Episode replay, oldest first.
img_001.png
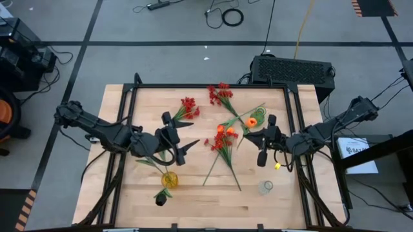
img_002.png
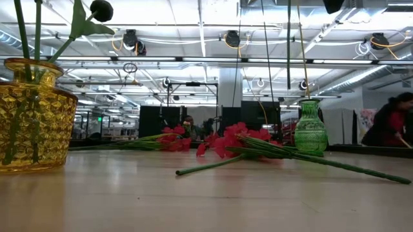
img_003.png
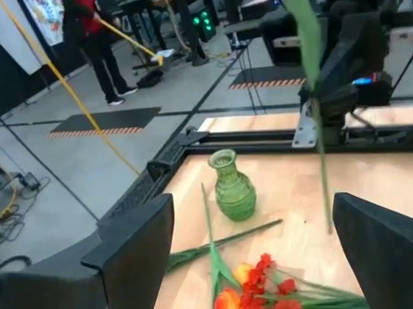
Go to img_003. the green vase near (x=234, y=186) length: 13.9 cm
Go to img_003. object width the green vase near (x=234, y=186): 6.5 cm
